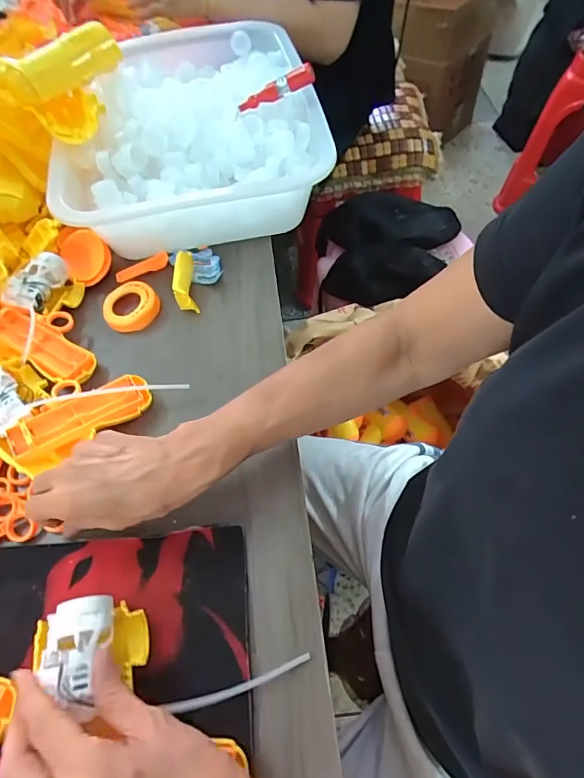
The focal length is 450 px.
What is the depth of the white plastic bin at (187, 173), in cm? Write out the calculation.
Edge pixels: (51, 150), (336, 150)
True size ≈ 35.8 cm
Apparent size = 336 − 51 = 285 px
Distance = focal length × true size / apparent size = 450 × 35.8 / 285 = 56.5 cm
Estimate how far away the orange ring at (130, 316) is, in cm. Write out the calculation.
Edge pixels: (102, 307), (161, 307)
True size ≈ 6.3 cm
Apparent size = 161 − 102 = 59 px
Distance = focal length × true size / apparent size = 450 × 6.3 / 59 = 48.1 cm
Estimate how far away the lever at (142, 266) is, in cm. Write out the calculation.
Edge pixels: (115, 277), (169, 258)
True size ≈ 6.5 cm
Apparent size = √((169 − 115)² + (277 − 258)²) = 57 px
Distance = focal length × true size / apparent size = 450 × 6.5 / 57 = 51.3 cm
